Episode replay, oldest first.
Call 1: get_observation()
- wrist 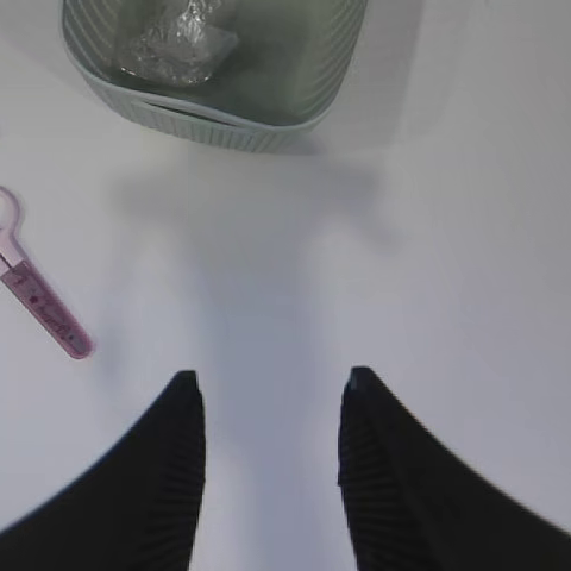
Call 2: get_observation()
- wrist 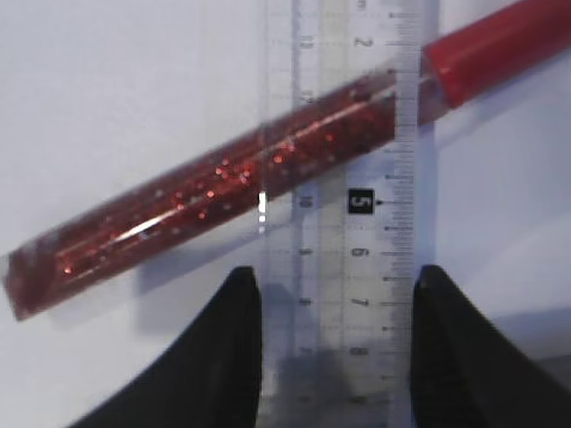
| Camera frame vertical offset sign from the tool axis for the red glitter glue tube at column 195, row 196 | Up. |
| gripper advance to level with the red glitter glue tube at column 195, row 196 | 0.007m. |
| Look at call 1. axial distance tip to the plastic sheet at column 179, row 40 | 0.283m. |
